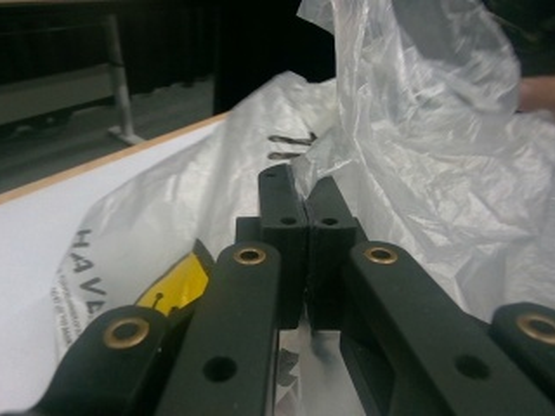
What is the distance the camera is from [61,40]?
169.6cm

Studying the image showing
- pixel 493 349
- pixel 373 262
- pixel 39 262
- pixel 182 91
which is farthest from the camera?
pixel 182 91

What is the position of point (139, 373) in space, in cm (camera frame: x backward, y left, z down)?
(-5.2, 1.9, 2.3)

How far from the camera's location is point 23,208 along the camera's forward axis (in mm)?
381

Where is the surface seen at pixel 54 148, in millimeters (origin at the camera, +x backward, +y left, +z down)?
(-1842, 1114, -299)

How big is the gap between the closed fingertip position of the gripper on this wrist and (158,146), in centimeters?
45.5

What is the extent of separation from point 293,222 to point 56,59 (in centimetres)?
205.5

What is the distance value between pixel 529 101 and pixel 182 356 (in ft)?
0.892

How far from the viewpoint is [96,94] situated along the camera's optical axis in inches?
70.48

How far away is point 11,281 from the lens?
0.302 m

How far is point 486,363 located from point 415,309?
0.043ft

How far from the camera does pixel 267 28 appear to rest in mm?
1492

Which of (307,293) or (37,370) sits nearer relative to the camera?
(307,293)

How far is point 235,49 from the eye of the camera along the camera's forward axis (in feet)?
5.187

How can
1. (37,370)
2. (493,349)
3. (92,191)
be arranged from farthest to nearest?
(92,191), (37,370), (493,349)

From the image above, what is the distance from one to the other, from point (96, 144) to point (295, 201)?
6.784ft

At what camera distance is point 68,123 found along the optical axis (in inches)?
82.08

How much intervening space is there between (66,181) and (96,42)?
66.66 inches

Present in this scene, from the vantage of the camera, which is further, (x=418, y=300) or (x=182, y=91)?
(x=182, y=91)

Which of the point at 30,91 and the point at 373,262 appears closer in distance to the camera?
the point at 373,262

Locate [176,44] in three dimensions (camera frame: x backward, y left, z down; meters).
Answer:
(-2.336, 0.636, -1.028)

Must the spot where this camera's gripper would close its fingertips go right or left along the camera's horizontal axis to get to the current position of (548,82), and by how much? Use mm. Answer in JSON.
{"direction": "right", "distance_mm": 170}

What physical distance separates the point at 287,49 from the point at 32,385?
4.933 ft

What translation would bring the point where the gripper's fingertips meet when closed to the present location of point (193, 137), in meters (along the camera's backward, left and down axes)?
(-0.447, 0.126, -0.100)

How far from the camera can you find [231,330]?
58 mm

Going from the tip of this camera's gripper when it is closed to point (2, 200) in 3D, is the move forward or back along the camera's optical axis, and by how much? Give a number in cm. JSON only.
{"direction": "forward", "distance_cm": 30.1}

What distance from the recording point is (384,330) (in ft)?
0.206
